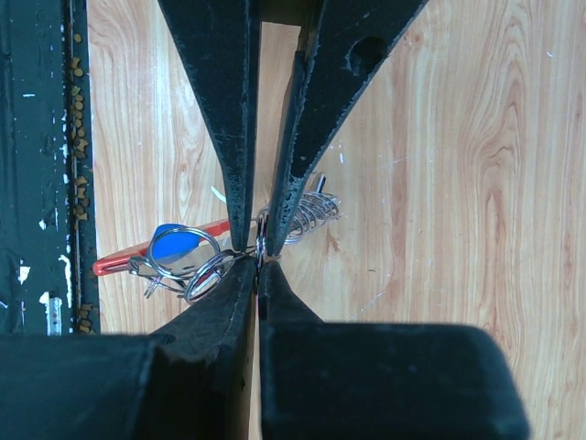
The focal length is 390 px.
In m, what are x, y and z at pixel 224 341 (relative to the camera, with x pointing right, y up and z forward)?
(-0.013, -0.023, 0.073)

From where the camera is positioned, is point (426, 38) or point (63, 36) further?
point (426, 38)

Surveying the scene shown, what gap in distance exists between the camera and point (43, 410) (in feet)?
0.10

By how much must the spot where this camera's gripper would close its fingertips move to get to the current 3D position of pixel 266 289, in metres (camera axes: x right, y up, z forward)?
(0.006, -0.002, -0.041)

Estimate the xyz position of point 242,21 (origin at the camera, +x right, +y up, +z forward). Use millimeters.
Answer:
(-10, 39, 76)

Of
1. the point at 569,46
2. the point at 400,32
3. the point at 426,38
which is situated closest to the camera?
the point at 400,32

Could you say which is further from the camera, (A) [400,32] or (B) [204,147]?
(B) [204,147]

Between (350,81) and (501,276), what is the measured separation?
363mm

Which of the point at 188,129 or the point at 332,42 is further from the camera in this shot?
the point at 188,129

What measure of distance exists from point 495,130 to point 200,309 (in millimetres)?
362

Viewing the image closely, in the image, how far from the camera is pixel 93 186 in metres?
0.32

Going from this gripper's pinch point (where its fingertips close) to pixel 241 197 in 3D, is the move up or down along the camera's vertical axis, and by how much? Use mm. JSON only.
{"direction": "up", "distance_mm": 24}

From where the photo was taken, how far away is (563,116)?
1.247ft

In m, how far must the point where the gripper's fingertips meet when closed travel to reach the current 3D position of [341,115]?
0.07

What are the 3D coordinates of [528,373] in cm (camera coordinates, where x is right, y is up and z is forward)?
(23.5, -15.3, 40.1)

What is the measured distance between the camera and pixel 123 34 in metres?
0.31

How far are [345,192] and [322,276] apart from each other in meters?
0.08

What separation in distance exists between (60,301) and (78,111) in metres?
0.16

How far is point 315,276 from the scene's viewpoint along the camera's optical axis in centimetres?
35.6

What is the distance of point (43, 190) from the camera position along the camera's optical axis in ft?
1.02

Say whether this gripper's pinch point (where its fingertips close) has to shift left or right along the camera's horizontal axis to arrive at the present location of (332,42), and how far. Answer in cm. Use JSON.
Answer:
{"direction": "right", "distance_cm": 2.1}

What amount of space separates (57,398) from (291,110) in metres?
0.08

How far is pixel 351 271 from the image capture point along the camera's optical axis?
14.21 inches

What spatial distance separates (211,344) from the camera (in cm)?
7.1

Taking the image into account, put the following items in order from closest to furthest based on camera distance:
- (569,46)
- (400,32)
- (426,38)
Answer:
(400,32), (426,38), (569,46)

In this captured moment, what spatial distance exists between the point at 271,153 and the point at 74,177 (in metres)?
0.17

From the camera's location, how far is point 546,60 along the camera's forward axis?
372 millimetres
